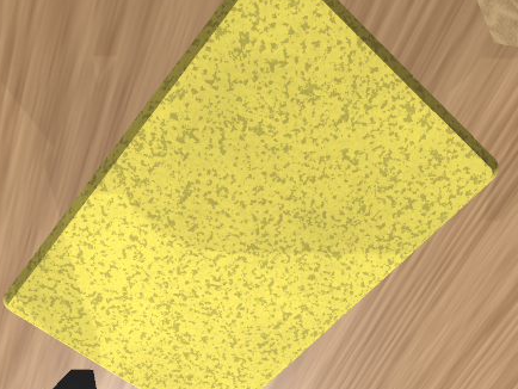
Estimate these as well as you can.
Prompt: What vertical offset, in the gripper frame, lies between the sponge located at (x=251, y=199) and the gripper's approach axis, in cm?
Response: up 4.3

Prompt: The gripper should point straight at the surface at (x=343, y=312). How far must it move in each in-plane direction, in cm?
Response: right 0.7 and up 1.5

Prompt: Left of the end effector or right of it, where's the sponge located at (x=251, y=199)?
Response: left

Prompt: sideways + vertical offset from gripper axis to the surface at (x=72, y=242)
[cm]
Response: left 5.2 and up 3.3

